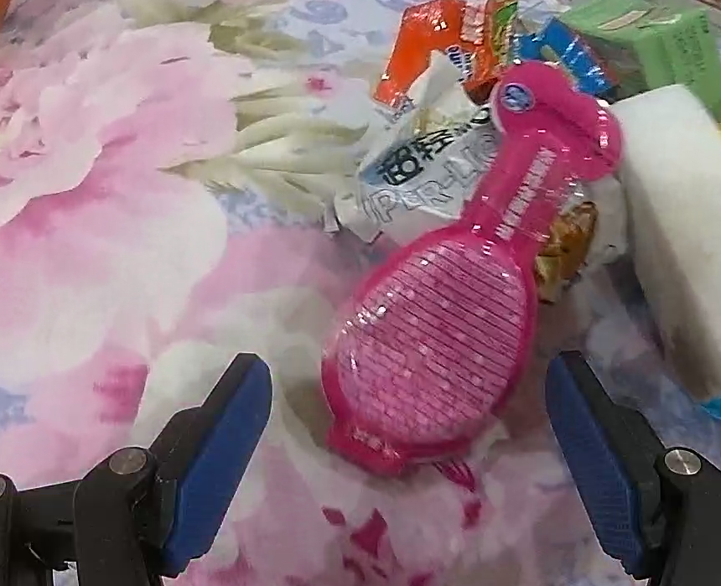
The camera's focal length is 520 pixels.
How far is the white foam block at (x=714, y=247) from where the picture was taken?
From where the picture was taken, the white foam block at (x=714, y=247) is about 9.6 cm away.
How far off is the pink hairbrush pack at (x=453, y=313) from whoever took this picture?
The range from the camera to the pink hairbrush pack at (x=453, y=313) is 11.4 cm.
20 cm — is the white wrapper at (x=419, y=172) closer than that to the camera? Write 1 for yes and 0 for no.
1
